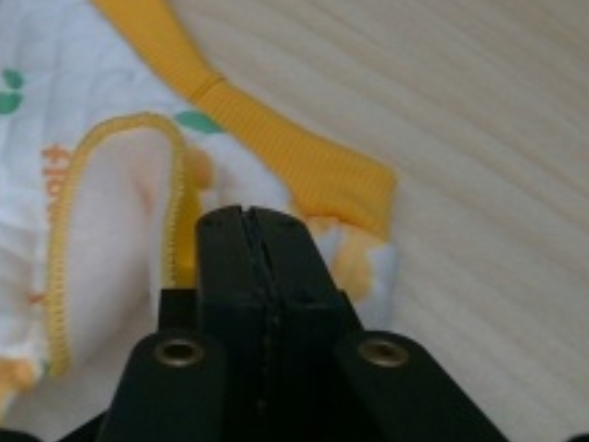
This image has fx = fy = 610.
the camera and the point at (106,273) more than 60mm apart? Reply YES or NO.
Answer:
YES.
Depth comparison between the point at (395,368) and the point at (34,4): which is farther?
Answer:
The point at (34,4).
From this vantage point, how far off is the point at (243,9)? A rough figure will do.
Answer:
189mm.
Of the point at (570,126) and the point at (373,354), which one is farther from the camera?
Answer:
The point at (570,126).
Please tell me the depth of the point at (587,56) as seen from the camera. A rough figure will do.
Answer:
196mm.
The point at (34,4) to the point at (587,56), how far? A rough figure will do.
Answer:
162mm.
